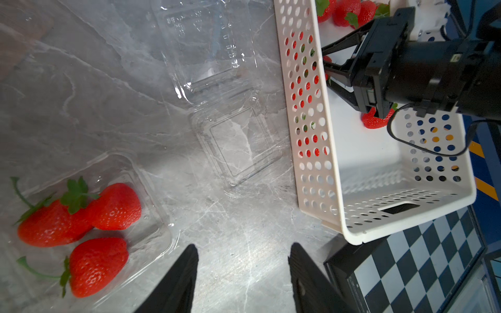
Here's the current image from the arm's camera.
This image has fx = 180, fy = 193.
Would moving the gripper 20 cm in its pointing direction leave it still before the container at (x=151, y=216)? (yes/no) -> No.
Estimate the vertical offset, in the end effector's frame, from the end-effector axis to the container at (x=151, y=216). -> Down: 5.4 cm.
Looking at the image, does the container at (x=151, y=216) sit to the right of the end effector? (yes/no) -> No.
